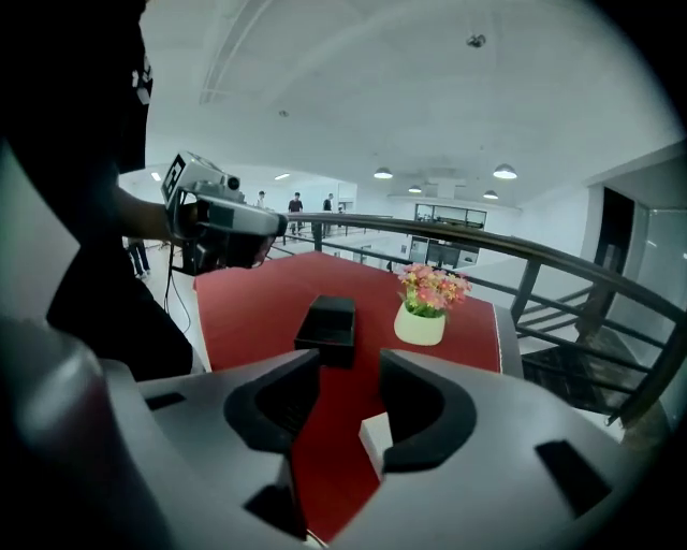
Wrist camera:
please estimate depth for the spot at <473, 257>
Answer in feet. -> around 20.7 feet
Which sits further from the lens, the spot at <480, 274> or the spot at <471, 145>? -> the spot at <471, 145>
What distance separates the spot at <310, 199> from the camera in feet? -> around 18.8 feet
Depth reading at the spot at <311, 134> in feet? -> around 11.1 feet
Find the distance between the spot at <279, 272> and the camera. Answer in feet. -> around 2.6 feet
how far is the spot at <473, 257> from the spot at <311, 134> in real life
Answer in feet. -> around 26.1 feet
